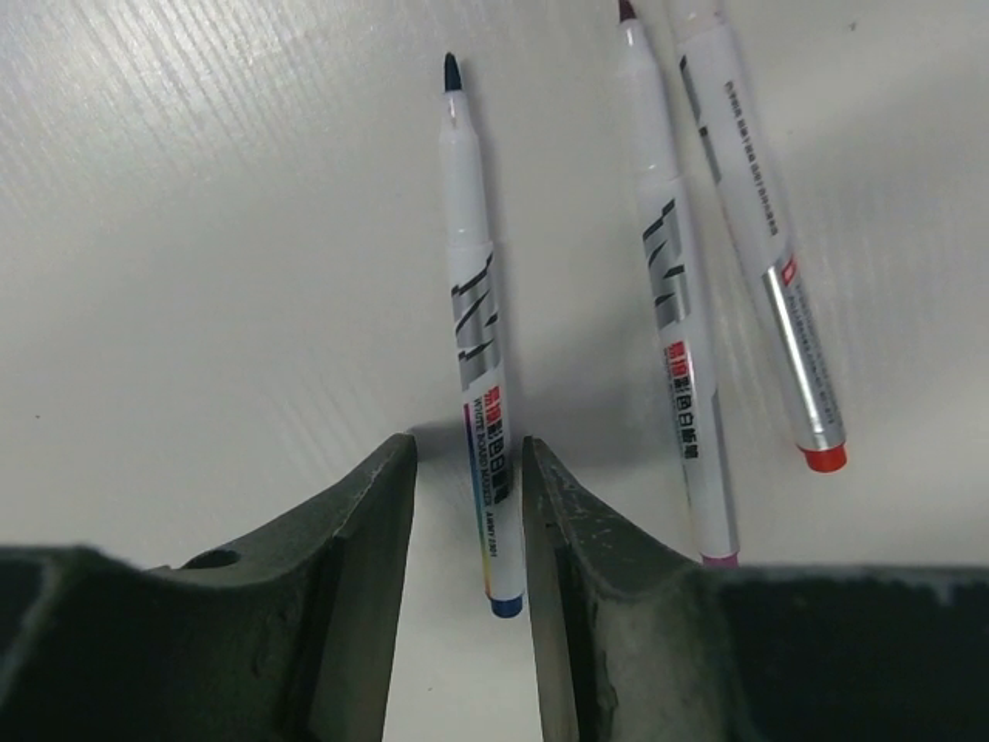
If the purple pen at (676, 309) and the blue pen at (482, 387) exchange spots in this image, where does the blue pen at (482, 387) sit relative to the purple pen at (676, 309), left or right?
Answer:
right
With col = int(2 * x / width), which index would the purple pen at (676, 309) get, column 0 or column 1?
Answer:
column 1
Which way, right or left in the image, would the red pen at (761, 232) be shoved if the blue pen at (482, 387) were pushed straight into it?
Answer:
right
